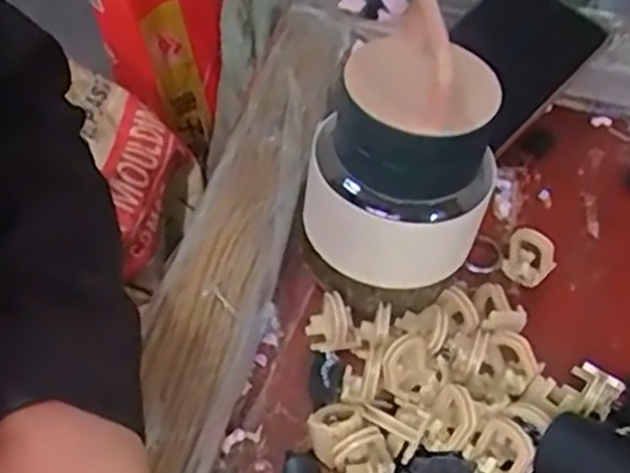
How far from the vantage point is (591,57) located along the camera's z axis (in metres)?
0.445

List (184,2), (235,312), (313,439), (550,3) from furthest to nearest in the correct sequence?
(184,2)
(550,3)
(235,312)
(313,439)

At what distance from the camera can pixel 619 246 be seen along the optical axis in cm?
38.3

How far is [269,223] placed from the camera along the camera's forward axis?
1.176 feet

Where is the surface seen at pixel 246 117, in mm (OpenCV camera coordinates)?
(-37, -63, 410)

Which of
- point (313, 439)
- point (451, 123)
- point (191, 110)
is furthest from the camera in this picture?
point (191, 110)

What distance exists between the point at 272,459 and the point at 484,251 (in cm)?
15.3

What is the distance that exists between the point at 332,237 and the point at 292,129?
0.336ft

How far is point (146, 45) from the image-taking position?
0.938 meters

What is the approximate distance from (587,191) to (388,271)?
167 mm

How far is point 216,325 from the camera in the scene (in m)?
0.318

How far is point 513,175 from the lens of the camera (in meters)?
0.422

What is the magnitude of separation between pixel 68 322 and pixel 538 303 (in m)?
0.224

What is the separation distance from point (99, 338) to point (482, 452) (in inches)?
6.00

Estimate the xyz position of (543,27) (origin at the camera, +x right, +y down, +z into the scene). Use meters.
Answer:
(0.150, -0.137, 0.495)

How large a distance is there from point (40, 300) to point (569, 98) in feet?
1.153

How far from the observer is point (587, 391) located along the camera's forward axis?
0.318m

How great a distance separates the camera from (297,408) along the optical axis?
314 mm

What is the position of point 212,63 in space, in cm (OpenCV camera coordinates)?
(-12.4, -21.0, 93.2)

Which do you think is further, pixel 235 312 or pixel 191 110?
pixel 191 110

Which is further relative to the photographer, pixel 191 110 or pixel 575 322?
pixel 191 110

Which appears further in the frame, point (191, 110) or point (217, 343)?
point (191, 110)

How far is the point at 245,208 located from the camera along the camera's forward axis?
1.198 feet
